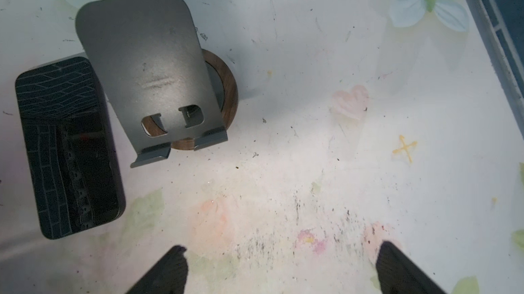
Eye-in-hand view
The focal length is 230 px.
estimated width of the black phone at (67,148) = 0.076 m
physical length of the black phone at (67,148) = 0.149 m
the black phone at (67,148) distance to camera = 0.210 m
